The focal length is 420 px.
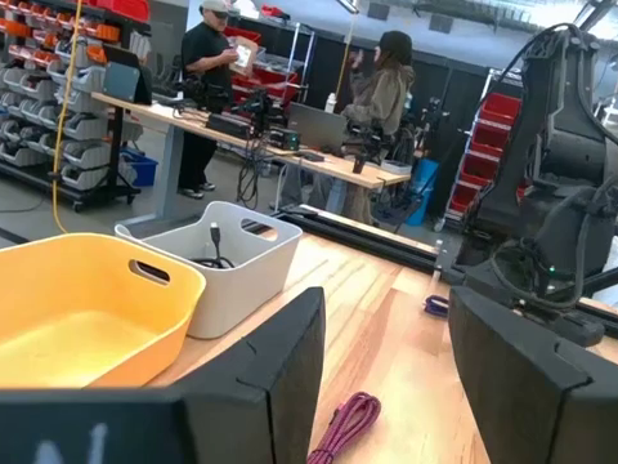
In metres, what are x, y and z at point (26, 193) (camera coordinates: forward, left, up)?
(2.996, 1.892, 0.255)

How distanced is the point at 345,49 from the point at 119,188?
2.94 metres

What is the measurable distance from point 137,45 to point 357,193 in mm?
1724

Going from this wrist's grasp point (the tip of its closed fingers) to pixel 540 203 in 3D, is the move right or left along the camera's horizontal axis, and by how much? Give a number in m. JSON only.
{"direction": "right", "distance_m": 0.216}

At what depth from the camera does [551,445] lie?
0.194 ft

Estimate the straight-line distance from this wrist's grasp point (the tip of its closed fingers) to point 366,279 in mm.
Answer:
552

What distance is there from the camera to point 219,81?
3.00m

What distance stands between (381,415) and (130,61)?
262.2 cm

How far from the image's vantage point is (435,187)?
14.255 feet

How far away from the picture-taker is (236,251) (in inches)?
23.13

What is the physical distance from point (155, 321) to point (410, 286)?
40.0 cm

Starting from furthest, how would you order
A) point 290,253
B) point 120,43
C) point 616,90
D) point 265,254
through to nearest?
1. point 616,90
2. point 120,43
3. point 290,253
4. point 265,254

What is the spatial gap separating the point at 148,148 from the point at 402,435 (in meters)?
3.74

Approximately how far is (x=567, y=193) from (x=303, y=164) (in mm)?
1661

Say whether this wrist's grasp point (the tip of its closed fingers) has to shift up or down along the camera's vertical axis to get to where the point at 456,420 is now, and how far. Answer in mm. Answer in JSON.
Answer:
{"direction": "down", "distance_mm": 159}

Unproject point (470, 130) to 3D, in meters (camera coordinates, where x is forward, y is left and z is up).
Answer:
(4.116, -1.654, 1.035)

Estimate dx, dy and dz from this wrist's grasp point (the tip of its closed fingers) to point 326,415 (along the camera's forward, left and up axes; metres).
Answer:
(0.248, 0.006, -0.138)

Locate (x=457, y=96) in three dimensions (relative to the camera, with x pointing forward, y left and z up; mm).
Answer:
(4295, -1584, 1447)

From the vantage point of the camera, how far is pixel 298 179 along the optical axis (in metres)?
3.01

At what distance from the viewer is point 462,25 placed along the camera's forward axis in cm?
451.5

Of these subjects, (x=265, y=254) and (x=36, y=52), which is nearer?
(x=265, y=254)

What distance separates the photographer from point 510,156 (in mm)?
631

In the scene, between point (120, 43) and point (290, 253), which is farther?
point (120, 43)

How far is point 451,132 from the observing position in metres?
4.32

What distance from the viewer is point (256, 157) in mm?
2162

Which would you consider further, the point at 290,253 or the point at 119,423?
the point at 290,253

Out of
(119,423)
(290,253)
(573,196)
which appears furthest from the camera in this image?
(290,253)
